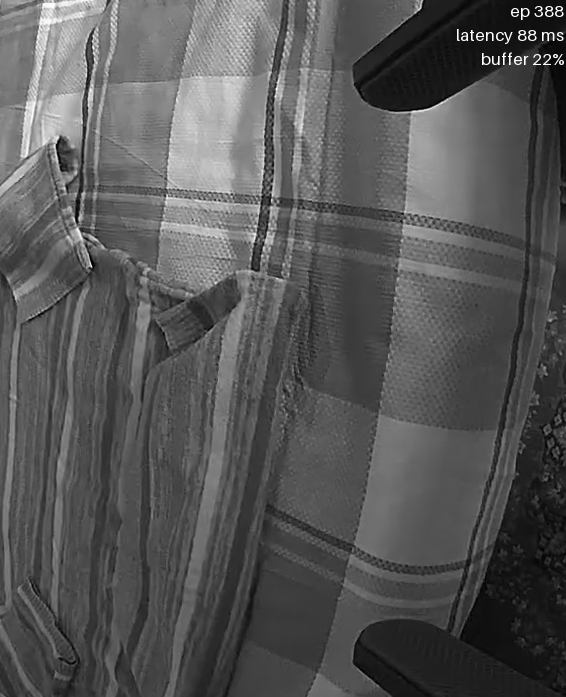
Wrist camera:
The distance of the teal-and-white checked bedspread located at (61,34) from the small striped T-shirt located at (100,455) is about 34.4 centimeters.
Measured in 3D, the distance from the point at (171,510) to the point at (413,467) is 15.5 centimeters.
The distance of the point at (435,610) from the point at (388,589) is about 3.5 centimeters.
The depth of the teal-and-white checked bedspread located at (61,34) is 42.7 centimeters.
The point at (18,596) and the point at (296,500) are 33.0 centimeters apart.
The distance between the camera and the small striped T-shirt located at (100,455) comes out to 42.0 centimeters.
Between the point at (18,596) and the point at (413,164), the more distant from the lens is the point at (18,596).
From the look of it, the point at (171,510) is 36.1 centimeters from the camera.
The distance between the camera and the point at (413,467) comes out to 29.7 centimeters.
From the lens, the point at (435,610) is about 31.3 centimeters away.
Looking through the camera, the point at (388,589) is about 30.7 centimeters away.
